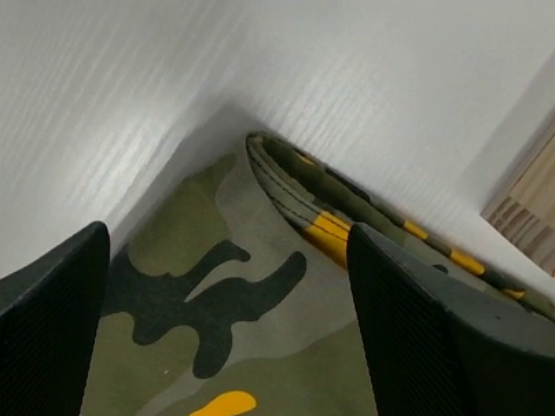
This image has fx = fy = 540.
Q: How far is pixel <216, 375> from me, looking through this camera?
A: 265mm.
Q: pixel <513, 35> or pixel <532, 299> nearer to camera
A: Pixel <513, 35>.
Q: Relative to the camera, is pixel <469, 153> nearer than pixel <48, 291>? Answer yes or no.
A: No.
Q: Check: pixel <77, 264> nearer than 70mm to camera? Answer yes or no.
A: No.
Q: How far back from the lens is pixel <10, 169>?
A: 208mm.
